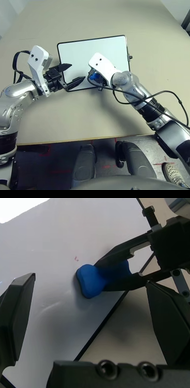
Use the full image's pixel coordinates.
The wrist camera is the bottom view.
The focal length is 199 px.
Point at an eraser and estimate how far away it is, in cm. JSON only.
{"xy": [90, 281], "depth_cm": 24.3}
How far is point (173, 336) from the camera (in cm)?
9.0
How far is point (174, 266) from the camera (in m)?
0.194
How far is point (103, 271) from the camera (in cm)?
25.2
